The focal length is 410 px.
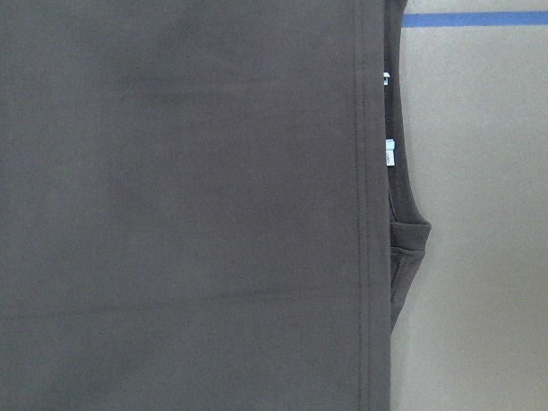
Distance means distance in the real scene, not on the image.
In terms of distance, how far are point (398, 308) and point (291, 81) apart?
18.0 centimetres

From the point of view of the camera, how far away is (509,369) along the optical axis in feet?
0.917

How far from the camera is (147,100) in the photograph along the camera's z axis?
319 millimetres

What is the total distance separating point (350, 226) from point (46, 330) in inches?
9.61

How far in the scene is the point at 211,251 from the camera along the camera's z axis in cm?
30.5

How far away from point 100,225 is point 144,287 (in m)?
0.060

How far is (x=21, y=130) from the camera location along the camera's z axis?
1.082ft

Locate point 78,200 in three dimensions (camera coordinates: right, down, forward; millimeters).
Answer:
(-152, -4, 321)

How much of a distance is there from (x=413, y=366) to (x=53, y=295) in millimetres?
271

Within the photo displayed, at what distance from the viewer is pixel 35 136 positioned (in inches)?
12.92

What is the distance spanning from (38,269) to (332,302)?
8.93 inches

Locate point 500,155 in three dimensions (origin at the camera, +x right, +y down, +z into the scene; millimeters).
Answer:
(158, -35, 288)

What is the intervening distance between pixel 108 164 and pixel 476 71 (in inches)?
11.03

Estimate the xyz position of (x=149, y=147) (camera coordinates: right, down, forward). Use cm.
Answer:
(-9.5, -4.5, 31.7)

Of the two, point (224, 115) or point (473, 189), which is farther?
point (224, 115)

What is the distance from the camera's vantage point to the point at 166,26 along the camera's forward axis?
0.321 metres

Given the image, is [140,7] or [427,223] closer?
[427,223]

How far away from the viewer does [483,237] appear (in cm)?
28.6

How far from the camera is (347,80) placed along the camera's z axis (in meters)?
0.302

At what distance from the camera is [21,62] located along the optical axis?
33.3cm

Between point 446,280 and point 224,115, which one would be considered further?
point 224,115
